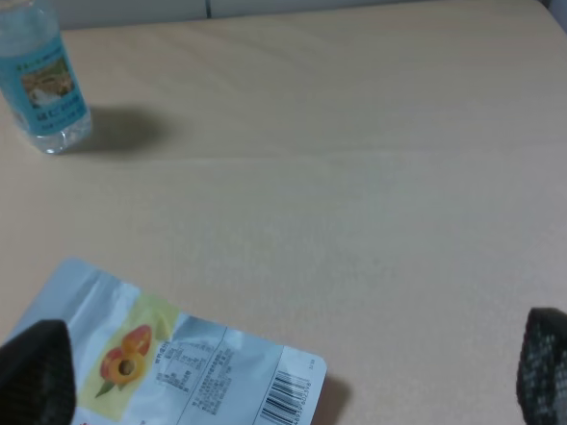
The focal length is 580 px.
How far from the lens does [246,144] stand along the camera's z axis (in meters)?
0.536

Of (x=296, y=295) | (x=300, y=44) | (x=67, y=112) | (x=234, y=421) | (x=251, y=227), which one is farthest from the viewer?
(x=300, y=44)

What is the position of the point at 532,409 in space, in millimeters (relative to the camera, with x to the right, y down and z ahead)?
(47, 37, 112)

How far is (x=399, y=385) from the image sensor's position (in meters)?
0.390

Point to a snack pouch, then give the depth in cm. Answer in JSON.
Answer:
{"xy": [170, 361], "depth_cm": 37.2}

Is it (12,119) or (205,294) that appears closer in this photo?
(205,294)

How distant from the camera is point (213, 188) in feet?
1.643

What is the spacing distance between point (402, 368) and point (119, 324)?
0.633 ft

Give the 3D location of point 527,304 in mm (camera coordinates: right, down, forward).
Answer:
(176, 66, 429)

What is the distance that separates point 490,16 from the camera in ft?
2.194

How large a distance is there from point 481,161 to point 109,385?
357 mm

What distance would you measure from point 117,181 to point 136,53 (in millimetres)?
185

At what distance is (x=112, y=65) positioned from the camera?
61.1 cm

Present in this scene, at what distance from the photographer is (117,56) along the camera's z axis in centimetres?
62.2

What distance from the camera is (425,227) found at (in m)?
0.474

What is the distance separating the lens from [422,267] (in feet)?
1.474

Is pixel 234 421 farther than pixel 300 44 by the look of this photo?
No

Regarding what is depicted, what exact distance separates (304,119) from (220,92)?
92 mm

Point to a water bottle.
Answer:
(29, 72)
